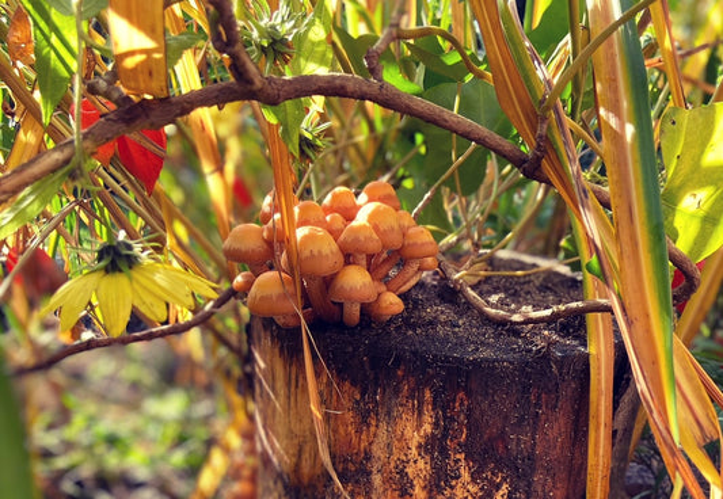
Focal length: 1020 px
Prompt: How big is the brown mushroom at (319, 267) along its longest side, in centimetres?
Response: 4.1 cm

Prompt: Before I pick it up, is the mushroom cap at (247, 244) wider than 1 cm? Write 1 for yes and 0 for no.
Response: 1

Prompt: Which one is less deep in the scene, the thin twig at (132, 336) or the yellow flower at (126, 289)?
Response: the yellow flower

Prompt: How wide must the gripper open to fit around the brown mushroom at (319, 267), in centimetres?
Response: 1.9 cm

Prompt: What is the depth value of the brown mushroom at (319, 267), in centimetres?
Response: 43.3 cm

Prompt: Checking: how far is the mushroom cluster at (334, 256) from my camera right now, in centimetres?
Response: 43.5 cm

